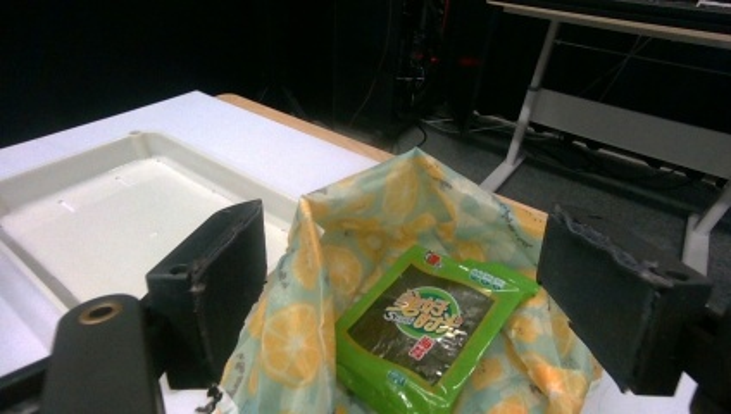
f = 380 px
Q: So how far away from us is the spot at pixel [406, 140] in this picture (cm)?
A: Approx. 196.2 centimeters
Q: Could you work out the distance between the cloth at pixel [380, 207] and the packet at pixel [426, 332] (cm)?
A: Approx. 9.9 centimeters
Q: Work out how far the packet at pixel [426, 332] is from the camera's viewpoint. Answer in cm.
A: Approx. 27.9 centimeters
